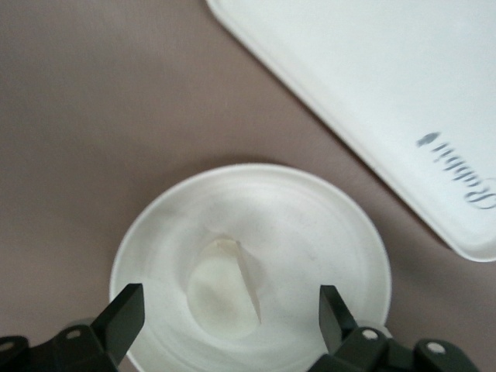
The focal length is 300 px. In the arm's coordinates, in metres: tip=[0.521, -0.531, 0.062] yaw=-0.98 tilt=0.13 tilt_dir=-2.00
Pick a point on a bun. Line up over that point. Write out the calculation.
Bun: pixel (225, 291)
Going straight down, the gripper lands at: (231, 265)
Gap right in the image ≈ -0.005 m
Gap up in the image ≈ -0.015 m
Image right, in the arm's axes = (cos(yaw), sin(yaw)) = (cos(-0.98), sin(-0.98)) = (0.557, -0.830)
Image up, in the arm's axes = (-sin(yaw), cos(yaw)) = (0.830, 0.557)
Move = gap right · image right + gap up · image up = -0.005 · (0.557, -0.830) + (-0.015) · (0.830, 0.557) = (-0.015, -0.004) m
Goal = tip + move = (0.521, -0.531) + (-0.015, -0.004) = (0.506, -0.535) m
Distance to move = √((-0.015)² + (-0.004)²) = 0.016 m
Already lined up (within 0.02 m)? 0.016 < 0.02, so yes
